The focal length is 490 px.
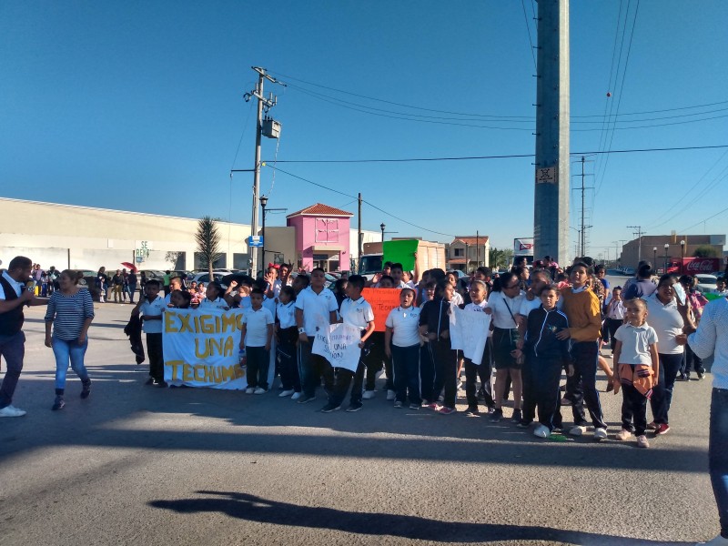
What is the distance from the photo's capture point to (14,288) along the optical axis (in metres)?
6.18

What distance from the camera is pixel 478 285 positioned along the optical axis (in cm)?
639

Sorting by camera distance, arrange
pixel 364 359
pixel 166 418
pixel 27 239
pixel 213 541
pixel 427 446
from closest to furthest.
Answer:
pixel 213 541, pixel 427 446, pixel 166 418, pixel 364 359, pixel 27 239

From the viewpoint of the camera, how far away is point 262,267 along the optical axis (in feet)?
97.9

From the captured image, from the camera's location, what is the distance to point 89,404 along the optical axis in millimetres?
7047

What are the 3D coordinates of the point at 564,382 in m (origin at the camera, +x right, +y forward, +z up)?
(3.47, 8.48, -1.90)

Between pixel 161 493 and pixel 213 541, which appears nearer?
pixel 213 541

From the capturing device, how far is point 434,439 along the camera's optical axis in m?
5.52

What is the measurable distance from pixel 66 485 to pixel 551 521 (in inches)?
163

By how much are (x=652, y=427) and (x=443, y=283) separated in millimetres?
3011

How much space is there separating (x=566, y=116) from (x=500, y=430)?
12181 mm

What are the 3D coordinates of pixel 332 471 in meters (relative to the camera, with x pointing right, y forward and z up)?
(-0.30, 4.65, -1.89)

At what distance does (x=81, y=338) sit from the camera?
22.6 ft

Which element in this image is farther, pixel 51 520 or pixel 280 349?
pixel 280 349

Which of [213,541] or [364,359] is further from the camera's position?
[364,359]

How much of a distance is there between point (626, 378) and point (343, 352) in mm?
3515

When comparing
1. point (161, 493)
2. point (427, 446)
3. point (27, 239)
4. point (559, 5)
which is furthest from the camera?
point (27, 239)

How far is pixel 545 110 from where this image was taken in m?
14.9

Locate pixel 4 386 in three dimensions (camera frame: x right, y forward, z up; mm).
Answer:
(-4655, 6336, -1465)

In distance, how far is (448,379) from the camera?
21.7 ft

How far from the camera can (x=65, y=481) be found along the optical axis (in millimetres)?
4477

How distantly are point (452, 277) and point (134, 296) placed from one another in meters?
30.0

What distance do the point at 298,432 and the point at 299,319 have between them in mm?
1944
